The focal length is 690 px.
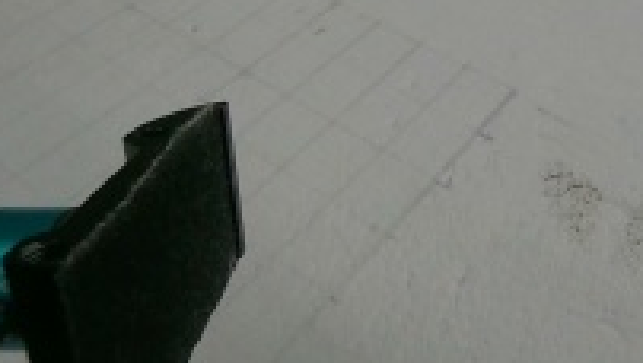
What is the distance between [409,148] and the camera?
211 millimetres

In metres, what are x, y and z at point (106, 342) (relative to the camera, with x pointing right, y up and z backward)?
(-0.020, -0.015, -0.073)

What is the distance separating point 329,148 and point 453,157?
3.8 cm

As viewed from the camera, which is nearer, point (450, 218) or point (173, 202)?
point (173, 202)

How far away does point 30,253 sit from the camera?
0.068m

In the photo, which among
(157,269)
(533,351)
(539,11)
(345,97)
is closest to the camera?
(157,269)

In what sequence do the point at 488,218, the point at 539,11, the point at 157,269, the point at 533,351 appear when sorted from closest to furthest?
the point at 157,269
the point at 533,351
the point at 488,218
the point at 539,11

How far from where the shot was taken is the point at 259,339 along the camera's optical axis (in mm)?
177

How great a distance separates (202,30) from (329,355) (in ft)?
0.434

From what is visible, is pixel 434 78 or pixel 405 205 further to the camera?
pixel 434 78

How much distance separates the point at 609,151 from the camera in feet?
0.671

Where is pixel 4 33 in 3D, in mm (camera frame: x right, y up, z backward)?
(-107, 52, -257)

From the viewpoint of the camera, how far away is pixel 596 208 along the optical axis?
7.54 inches

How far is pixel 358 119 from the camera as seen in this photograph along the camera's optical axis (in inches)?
8.69

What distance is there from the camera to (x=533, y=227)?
19.0 centimetres

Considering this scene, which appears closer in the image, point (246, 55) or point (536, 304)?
point (536, 304)

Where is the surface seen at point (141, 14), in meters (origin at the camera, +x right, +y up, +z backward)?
(-0.064, 0.061, -0.260)

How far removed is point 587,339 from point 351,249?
0.065 m

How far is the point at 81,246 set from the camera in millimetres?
69

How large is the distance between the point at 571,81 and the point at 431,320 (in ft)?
0.335

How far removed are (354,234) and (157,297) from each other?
11.5 centimetres

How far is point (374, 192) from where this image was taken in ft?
0.663

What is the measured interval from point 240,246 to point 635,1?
0.210 metres
